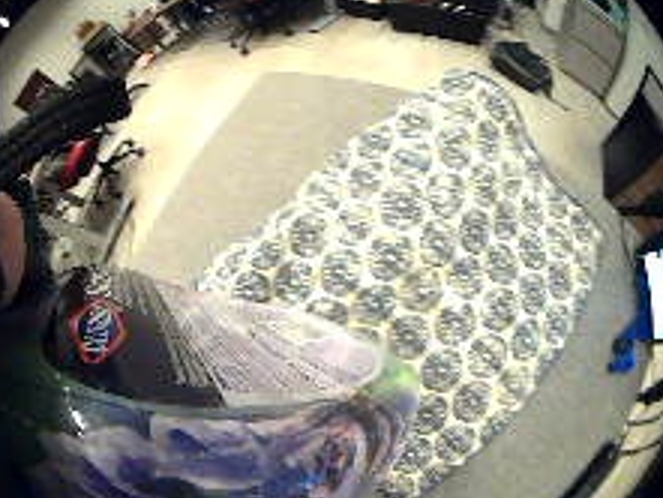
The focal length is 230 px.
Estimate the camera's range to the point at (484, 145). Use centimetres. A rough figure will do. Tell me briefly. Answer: About 18 cm from the camera.
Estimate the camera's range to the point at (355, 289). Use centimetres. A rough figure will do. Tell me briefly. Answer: About 18 cm from the camera.
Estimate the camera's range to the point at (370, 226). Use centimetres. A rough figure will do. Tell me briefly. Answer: About 19 cm from the camera.
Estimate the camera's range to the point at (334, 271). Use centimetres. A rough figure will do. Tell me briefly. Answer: About 19 cm from the camera.
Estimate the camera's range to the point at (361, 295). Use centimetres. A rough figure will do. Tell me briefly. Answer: About 18 cm from the camera.
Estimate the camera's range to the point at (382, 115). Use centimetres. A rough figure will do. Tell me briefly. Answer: About 25 cm from the camera.
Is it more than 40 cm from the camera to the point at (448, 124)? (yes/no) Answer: no
